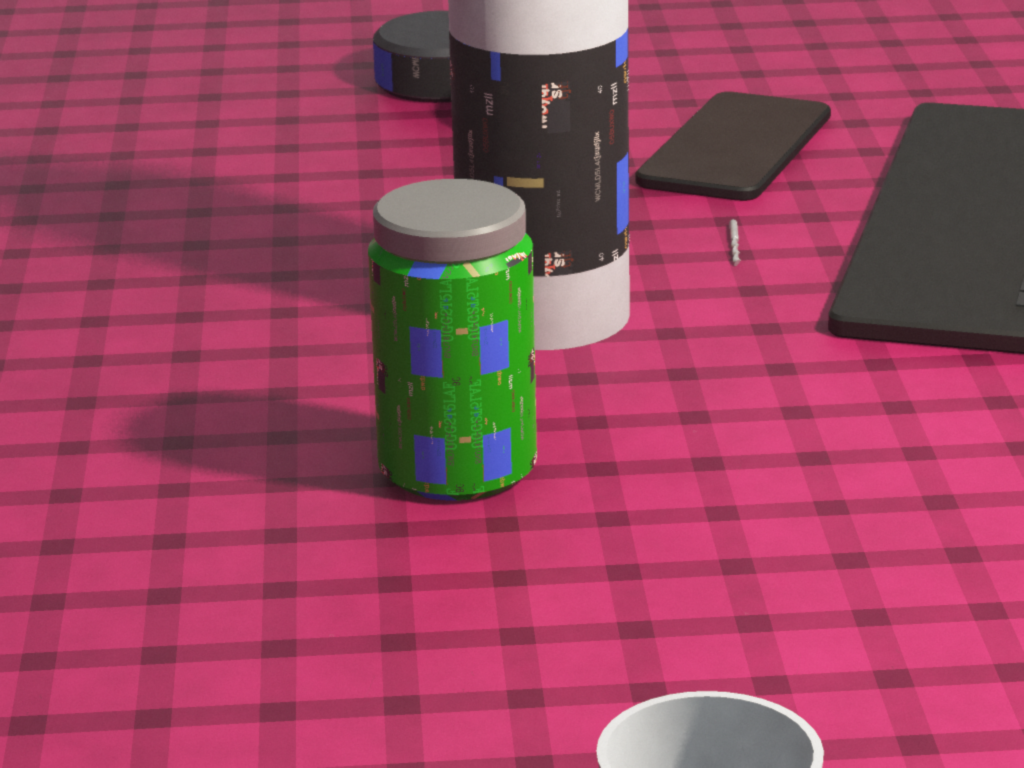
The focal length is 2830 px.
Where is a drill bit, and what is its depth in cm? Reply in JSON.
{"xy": [734, 241], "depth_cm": 153.1}
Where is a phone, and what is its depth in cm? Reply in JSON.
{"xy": [733, 146], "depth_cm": 165.0}
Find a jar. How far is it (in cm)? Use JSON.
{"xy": [453, 338], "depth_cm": 123.1}
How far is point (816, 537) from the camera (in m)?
1.233
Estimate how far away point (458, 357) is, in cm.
123.6
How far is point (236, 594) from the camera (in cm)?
119.9
